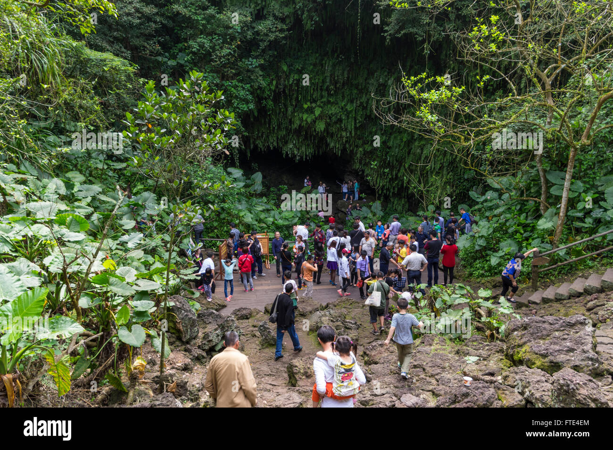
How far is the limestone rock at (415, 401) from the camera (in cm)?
443.0
